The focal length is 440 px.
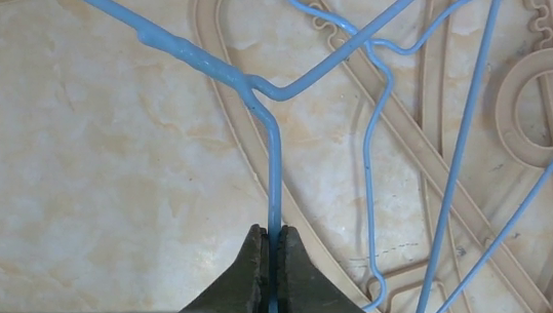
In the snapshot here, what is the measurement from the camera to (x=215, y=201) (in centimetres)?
30.0

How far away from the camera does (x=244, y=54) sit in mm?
291

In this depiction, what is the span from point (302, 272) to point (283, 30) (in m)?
0.22

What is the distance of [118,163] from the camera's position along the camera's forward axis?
0.29 m

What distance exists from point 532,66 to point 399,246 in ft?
0.49

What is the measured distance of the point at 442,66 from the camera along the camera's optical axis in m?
0.30

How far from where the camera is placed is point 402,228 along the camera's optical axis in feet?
1.02

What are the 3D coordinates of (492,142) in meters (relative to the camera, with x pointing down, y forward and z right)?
(-0.010, 0.309, 0.151)

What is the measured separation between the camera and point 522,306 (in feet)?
1.05

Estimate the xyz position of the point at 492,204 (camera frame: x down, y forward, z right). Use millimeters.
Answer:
(34, 314, 154)

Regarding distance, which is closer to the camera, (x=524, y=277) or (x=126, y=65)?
(x=126, y=65)

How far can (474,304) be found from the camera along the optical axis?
12.59 inches

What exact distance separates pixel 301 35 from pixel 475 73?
12.1 centimetres

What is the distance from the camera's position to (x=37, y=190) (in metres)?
0.29

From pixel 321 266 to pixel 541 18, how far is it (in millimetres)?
221

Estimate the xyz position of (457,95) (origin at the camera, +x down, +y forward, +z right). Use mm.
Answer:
(-41, 303, 123)

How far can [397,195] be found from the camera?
30.8cm

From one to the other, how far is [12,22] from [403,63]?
25.1 centimetres

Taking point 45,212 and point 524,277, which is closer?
point 45,212

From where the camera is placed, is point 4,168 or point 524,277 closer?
point 4,168

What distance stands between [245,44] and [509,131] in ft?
0.60
